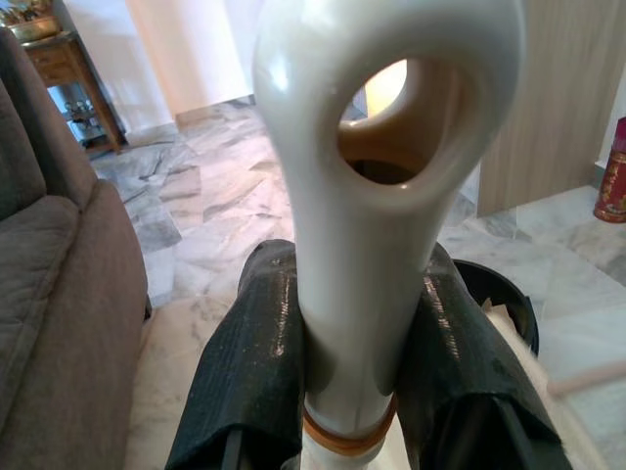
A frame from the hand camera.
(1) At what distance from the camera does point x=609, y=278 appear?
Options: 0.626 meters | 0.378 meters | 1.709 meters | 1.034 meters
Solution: 1.034 meters
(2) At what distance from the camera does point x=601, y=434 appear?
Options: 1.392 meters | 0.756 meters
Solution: 0.756 meters
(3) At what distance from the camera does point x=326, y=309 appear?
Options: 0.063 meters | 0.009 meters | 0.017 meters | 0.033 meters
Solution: 0.063 meters
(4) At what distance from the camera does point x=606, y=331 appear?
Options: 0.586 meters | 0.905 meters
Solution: 0.905 meters
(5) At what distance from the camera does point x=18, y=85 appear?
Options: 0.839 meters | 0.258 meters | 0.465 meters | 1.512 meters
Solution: 0.839 meters
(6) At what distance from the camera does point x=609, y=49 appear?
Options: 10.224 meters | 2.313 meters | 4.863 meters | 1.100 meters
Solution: 1.100 meters
